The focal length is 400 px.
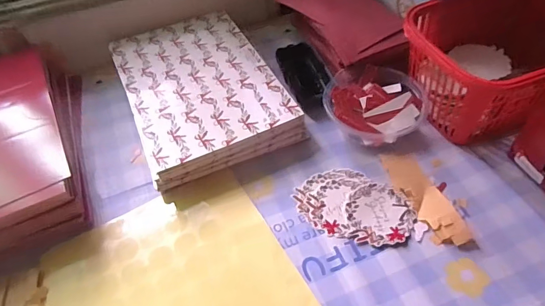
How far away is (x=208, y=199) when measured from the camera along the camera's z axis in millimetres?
438

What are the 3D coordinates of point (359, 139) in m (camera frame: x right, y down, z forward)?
(0.101, -0.016, 0.456)

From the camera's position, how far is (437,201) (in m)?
0.405

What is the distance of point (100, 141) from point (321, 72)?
0.986 ft

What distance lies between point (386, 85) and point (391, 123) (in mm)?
55

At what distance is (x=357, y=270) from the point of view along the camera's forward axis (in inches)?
14.75

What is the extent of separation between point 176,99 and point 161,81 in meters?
0.045

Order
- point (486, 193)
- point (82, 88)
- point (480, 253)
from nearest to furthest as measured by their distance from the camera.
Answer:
point (480, 253) < point (486, 193) < point (82, 88)

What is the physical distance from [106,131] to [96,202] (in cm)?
10.9

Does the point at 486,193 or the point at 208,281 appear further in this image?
the point at 486,193

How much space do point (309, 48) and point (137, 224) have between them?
1.075 feet

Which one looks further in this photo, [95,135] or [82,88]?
[82,88]

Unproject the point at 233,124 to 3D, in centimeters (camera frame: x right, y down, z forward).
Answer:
(-4.5, -3.3, 44.9)

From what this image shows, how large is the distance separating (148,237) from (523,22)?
521 millimetres

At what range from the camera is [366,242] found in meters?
0.389

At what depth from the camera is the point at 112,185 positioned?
1.495 feet

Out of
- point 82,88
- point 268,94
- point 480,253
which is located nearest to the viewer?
point 480,253

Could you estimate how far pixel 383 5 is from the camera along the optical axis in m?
0.544

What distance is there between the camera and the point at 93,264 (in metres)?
0.397

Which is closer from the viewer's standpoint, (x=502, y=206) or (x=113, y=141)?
(x=502, y=206)

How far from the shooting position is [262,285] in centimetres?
37.2

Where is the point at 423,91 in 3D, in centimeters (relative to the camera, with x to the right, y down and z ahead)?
(17.6, -7.2, 46.2)

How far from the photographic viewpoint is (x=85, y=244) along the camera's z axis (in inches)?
16.17
